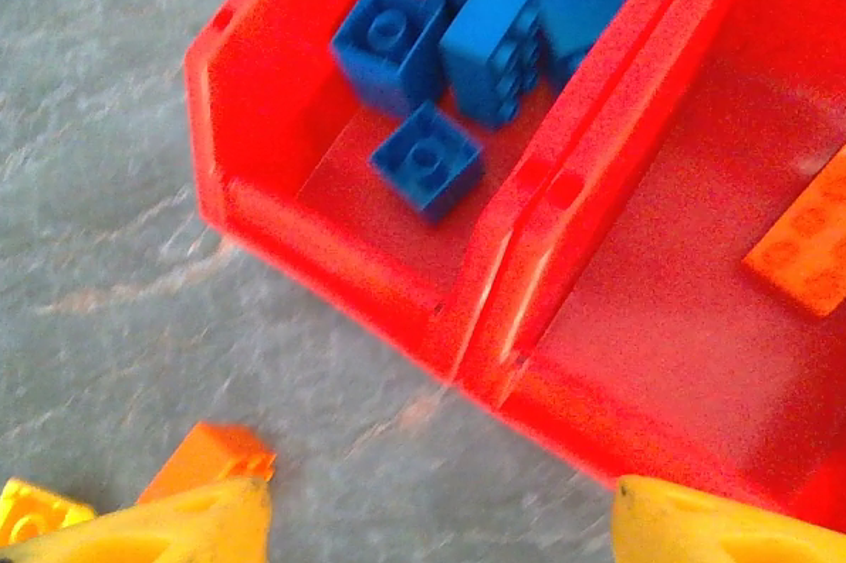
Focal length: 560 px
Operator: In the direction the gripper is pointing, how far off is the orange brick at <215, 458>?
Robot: approx. 0.075 metres
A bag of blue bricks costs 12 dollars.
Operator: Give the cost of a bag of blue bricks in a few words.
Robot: 12 dollars
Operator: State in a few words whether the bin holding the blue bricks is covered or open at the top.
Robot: Open at the top
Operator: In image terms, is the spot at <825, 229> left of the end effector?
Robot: no
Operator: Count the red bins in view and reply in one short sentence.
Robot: There are two red bins in view.
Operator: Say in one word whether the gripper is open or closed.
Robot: Open
